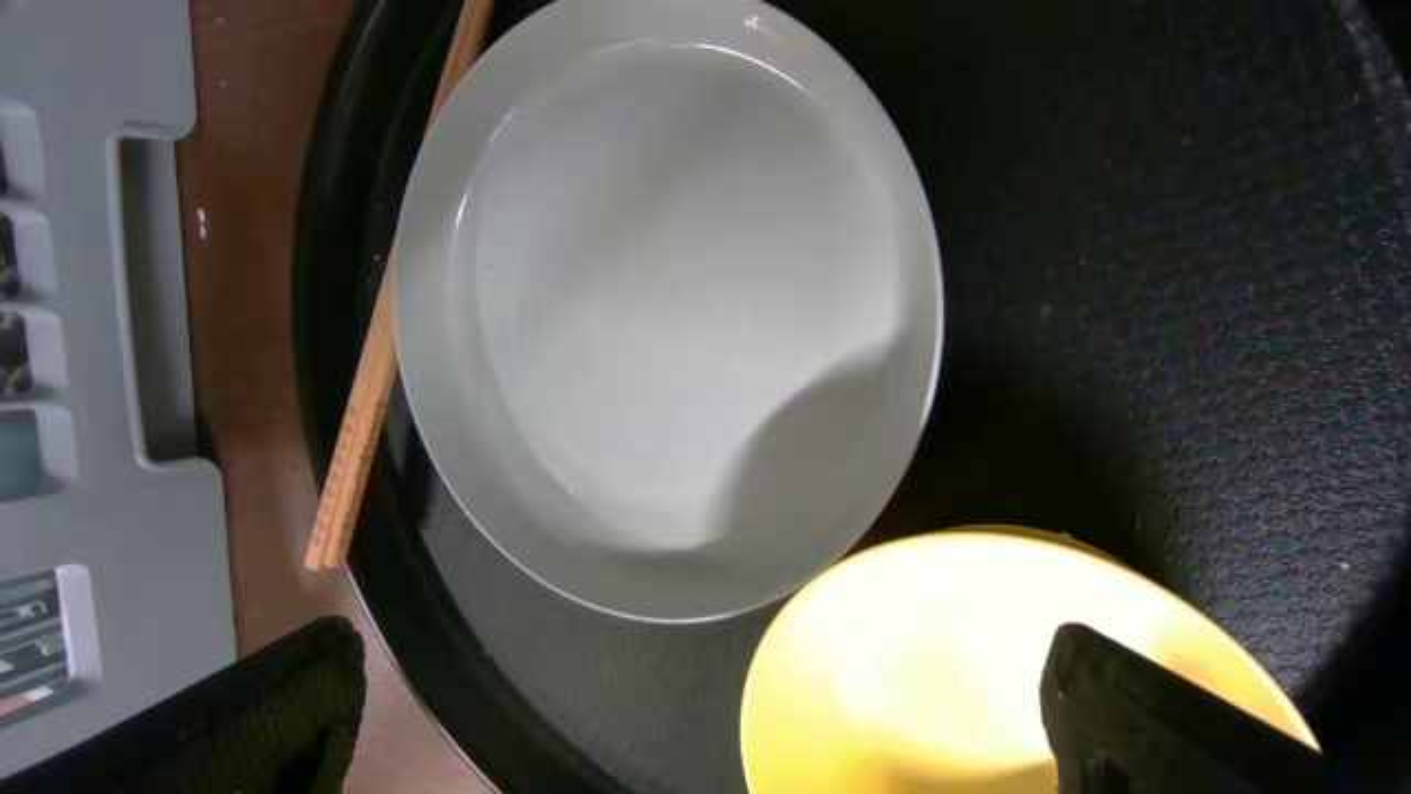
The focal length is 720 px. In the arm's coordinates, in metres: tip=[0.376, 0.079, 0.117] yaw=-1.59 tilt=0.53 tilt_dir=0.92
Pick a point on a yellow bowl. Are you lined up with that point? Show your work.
Yellow bowl: pixel (905, 649)
Spot straight below the gripper: (871, 486)
Error right in the image ≈ 0.008 m
Error up in the image ≈ -0.049 m
Image right, in the arm's axes = (cos(yaw), sin(yaw)) = (cos(-1.59), sin(-1.59)) = (-0.019, -1.000)
Image up, in the arm's axes = (-sin(yaw), cos(yaw)) = (1.000, -0.019)
Move = error right × image right + error up × image up = 0.008 × (-0.019, -1.000) + (-0.049) × (1.000, -0.019) = (-0.049, -0.007) m
Goal = tip + move = (0.376, 0.079) + (-0.049, -0.007) = (0.327, 0.072) m
Length of the move = √((-0.049)² + (-0.007)²) = 0.049 m
Lined up (within 0.02 m)? 0.049 ≥ 0.02, so no
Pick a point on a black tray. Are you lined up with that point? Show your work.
Black tray: pixel (1158, 144)
Spot straight below the gripper: (871, 486)
Error right in the image ≈ 0.060 m
Error up in the image ≈ 0.085 m
Image right, in the arm's axes = (cos(yaw), sin(yaw)) = (cos(-1.59), sin(-1.59)) = (-0.019, -1.000)
Image up, in the arm's axes = (-sin(yaw), cos(yaw)) = (1.000, -0.019)
Move = error right × image right + error up × image up = 0.060 × (-0.019, -1.000) + 0.085 × (1.000, -0.019) = (0.084, -0.062) m
Goal = tip + move = (0.376, 0.079) + (0.084, -0.062) = (0.460, 0.017) m
Length of the move = √(0.084² + (-0.062)²) = 0.104 m
Lined up (within 0.02 m)? 0.104 ≥ 0.02, so no
